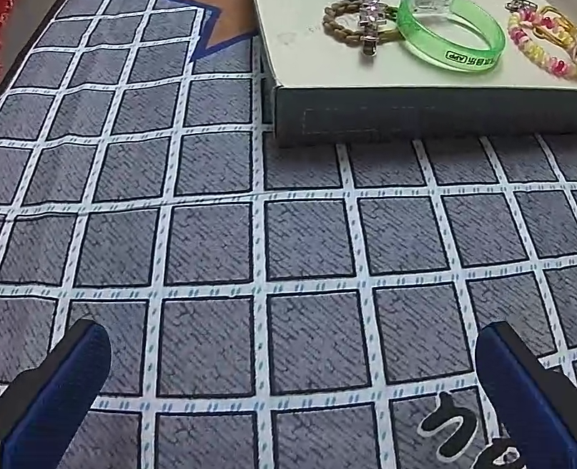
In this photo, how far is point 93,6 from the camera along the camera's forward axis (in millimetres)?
278

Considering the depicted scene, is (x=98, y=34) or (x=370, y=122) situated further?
(x=98, y=34)

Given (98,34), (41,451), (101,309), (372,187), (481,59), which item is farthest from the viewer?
(98,34)

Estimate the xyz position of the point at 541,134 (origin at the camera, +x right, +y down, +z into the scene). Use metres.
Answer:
(0.144, -0.054, 0.217)

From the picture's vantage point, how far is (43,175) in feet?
0.625

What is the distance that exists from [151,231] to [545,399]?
15.2 cm

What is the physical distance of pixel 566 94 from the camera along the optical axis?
19.0 cm

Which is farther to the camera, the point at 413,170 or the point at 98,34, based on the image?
the point at 98,34

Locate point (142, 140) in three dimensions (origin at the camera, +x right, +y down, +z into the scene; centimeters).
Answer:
(-7.2, -4.5, 20.5)

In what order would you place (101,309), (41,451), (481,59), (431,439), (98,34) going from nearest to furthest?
(41,451) → (431,439) → (101,309) → (481,59) → (98,34)

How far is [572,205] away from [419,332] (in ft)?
0.371

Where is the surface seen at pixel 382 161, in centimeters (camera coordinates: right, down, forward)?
(4.4, -3.4, 20.0)

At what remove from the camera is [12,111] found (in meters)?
0.211

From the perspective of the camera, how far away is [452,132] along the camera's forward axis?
0.207 metres

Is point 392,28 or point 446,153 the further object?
point 392,28

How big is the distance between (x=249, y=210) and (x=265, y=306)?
0.044 metres

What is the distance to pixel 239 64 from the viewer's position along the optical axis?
23.8 cm

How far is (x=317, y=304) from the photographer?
0.525ft

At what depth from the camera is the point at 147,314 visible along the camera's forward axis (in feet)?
0.512

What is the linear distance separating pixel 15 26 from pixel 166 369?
1055 millimetres

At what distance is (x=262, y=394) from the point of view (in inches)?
5.58

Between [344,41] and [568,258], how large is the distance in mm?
178

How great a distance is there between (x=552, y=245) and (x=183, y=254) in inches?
6.36
